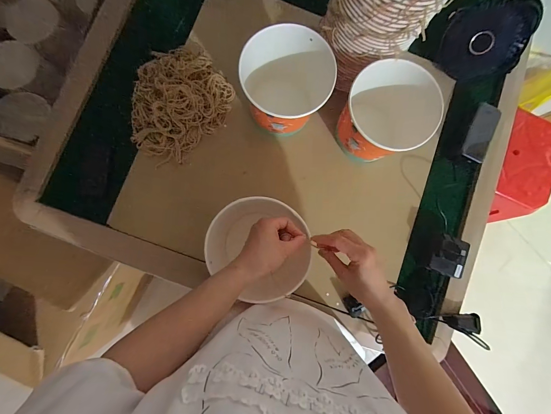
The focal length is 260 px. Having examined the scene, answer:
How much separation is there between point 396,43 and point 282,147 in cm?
26.2

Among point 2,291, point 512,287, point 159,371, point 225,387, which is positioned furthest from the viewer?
point 512,287

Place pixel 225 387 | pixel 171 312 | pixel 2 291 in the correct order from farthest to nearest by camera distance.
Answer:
1. pixel 2 291
2. pixel 171 312
3. pixel 225 387

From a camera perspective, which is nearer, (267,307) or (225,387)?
(225,387)

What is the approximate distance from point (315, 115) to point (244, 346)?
0.46 metres

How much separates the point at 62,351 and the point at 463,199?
3.705 feet

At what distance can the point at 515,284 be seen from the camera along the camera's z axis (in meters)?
1.62

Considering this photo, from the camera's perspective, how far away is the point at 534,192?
78.2 cm

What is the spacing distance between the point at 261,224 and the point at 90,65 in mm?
498

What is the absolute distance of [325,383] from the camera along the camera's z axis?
0.850 ft

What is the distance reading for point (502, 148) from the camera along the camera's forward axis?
60.9cm

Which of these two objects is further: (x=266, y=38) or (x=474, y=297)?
(x=474, y=297)

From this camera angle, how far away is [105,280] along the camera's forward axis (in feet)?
2.56

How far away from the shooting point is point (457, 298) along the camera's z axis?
0.55 meters

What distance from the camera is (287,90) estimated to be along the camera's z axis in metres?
0.50

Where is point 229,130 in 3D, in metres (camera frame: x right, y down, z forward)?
(-0.096, -0.160, 0.550)

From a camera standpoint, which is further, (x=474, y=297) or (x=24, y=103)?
(x=474, y=297)

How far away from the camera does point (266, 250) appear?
0.35m

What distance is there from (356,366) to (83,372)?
0.928ft

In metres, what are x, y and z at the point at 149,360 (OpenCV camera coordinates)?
(-0.141, 0.172, 0.295)

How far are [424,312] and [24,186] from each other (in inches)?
32.30

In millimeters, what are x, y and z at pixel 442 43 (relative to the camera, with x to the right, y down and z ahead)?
(365, -357, 574)

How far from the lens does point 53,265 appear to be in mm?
758
